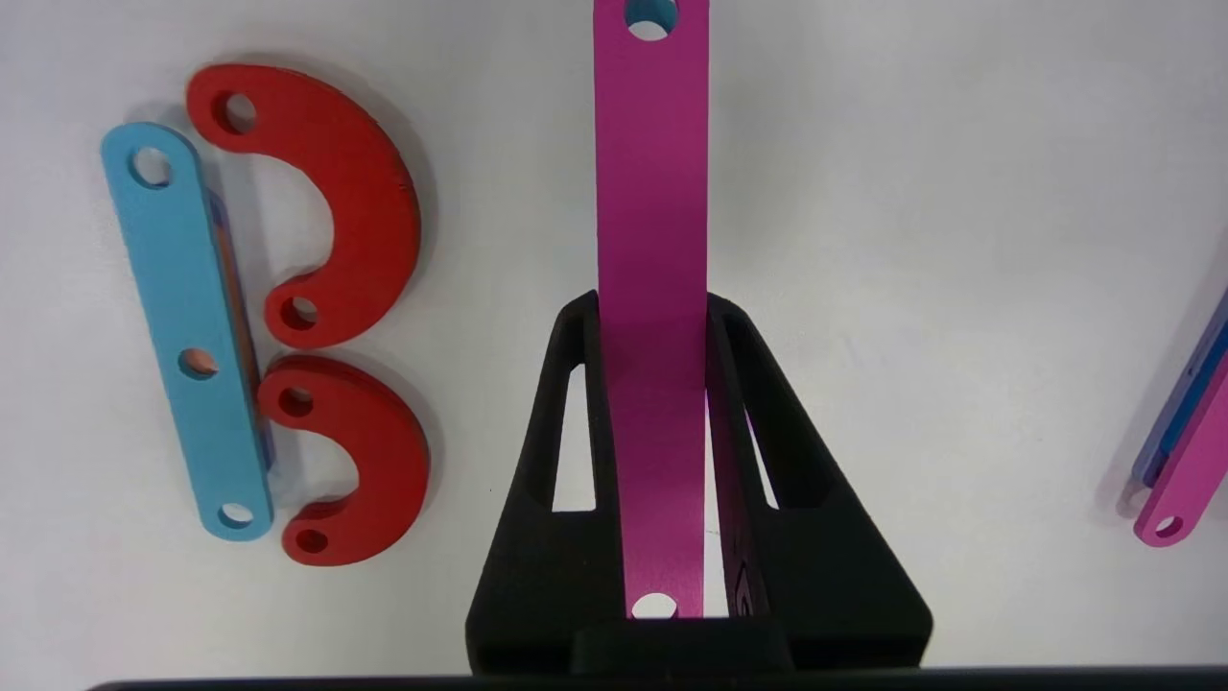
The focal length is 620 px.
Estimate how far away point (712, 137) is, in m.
0.162
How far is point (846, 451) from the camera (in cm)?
20.6
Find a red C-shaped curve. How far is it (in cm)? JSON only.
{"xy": [313, 131], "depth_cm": 14.7}
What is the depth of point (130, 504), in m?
0.192
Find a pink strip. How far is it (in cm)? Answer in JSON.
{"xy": [649, 75], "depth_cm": 10.7}
